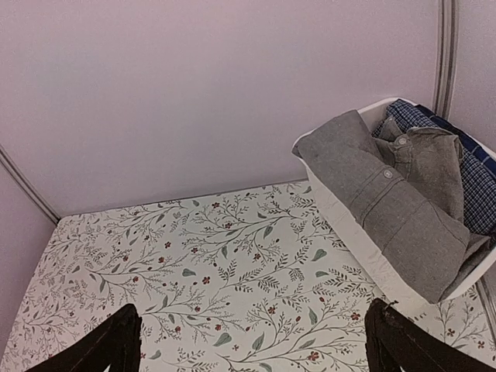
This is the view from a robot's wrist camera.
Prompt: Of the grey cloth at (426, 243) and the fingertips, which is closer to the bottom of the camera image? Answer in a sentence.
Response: The fingertips are nearer the bottom of the camera image than the grey cloth at (426, 243).

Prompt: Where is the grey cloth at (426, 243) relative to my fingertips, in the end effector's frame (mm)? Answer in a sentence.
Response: Shift 176 millimetres right, 59 millimetres down and 110 millimetres forward.

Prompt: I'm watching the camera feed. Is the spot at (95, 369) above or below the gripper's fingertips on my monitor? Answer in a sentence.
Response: In the photo, the spot at (95, 369) is below the gripper's fingertips.

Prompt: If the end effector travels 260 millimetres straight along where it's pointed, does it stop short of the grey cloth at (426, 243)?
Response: no

